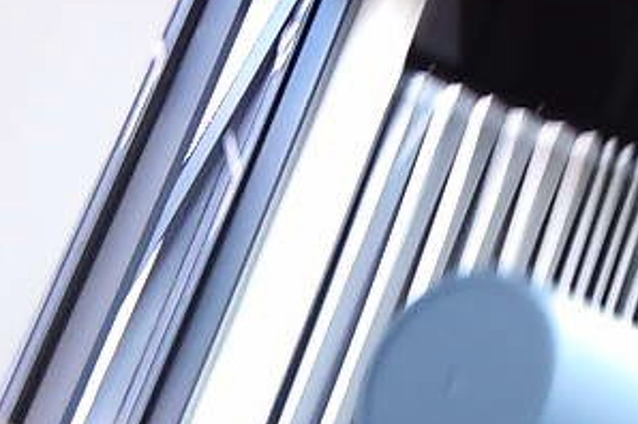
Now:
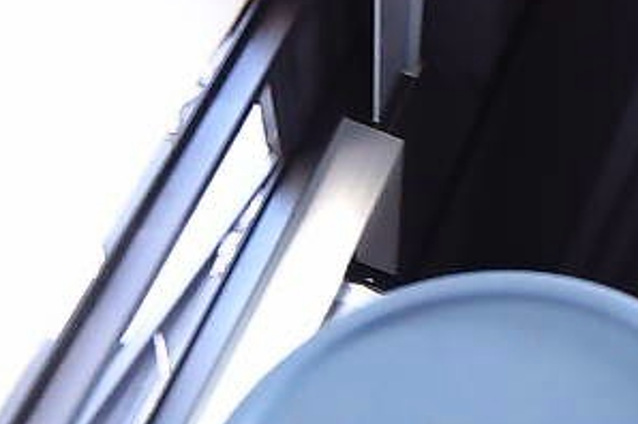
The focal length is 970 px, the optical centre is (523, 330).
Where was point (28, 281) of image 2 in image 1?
[94, 83]
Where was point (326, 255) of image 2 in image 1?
[386, 43]
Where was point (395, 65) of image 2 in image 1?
out of view
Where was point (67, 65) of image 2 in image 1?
out of view
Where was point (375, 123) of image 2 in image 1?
out of view
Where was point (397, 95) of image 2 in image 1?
out of view
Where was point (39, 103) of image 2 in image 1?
out of view
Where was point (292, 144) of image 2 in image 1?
out of view
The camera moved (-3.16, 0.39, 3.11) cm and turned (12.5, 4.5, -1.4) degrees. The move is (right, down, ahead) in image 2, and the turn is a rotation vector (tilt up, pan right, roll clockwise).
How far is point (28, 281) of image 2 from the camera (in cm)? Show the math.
In image 1: (94, 83)
Lens distortion: small
With the camera's turn undone = (94, 83) rotated by (-12.5, -4.5, 1.4) degrees = (19, 283)
Shift in x = 19 - 28 = -9 px, too small to triangulate
Estimated depth ≈ 141.3 cm
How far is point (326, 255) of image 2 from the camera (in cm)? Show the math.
In image 1: (386, 43)
Lens distortion: small
With the camera's turn undone = (386, 43) rotated by (-12.5, -4.5, 1.4) degrees = (318, 256)
Shift in x = 318 - 326 = -8 px, too small to triangulate
Estimated depth ≈ 291.4 cm
